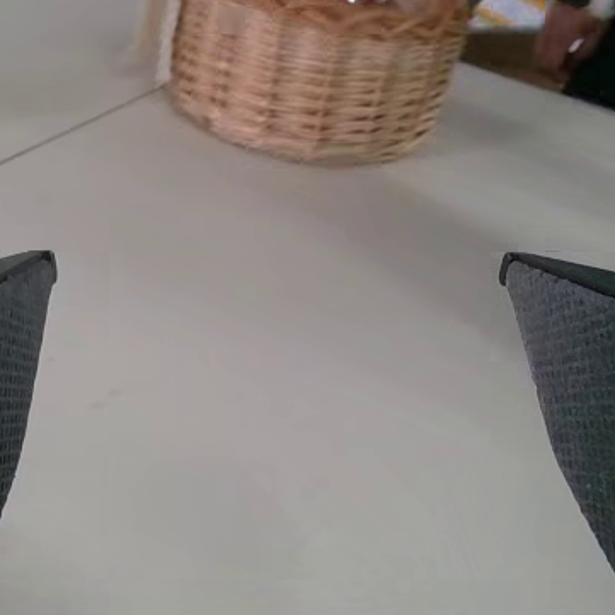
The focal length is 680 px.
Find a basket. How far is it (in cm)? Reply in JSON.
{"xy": [314, 55], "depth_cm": 39.1}
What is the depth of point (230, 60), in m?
0.410
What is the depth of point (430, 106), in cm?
45.0
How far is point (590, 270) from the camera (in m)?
0.089
